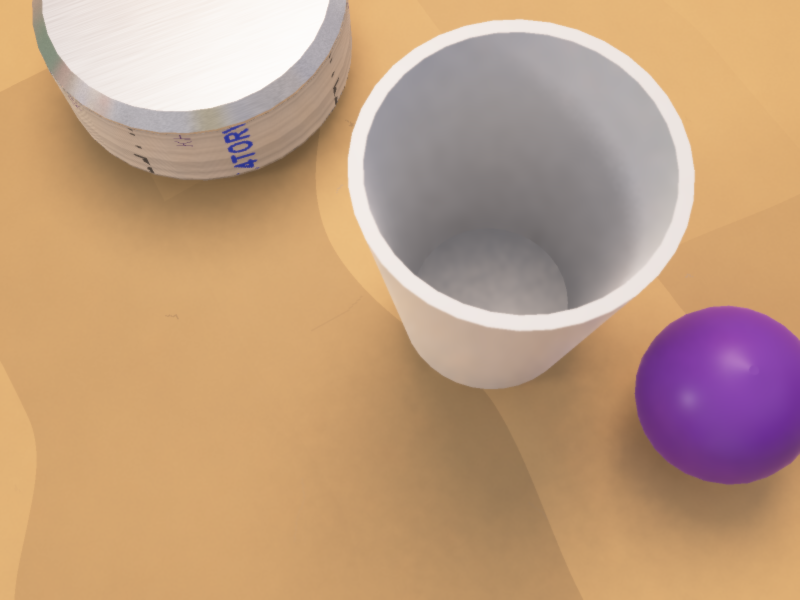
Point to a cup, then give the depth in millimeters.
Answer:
(516, 193), 262 millimeters

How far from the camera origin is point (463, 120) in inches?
9.17

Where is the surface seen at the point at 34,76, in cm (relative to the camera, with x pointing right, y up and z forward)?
(-10.9, 6.7, 30.1)

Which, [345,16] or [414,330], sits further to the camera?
[345,16]

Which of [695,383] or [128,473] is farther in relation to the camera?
[128,473]

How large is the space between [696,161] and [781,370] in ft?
0.279

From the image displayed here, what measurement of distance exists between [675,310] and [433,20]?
113 millimetres

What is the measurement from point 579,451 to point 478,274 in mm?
54

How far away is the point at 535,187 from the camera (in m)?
0.256

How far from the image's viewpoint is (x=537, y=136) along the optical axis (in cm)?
23.9

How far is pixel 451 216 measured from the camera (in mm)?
268

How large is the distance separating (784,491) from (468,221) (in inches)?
4.22

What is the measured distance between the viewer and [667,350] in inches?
9.29

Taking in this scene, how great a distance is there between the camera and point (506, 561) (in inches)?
9.94

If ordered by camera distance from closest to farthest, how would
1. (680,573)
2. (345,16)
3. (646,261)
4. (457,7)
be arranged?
(646,261), (680,573), (345,16), (457,7)

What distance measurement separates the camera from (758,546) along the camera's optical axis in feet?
0.831

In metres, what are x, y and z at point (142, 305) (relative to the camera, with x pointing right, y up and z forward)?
(-0.070, -0.002, 0.276)

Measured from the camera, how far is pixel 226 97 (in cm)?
25.8
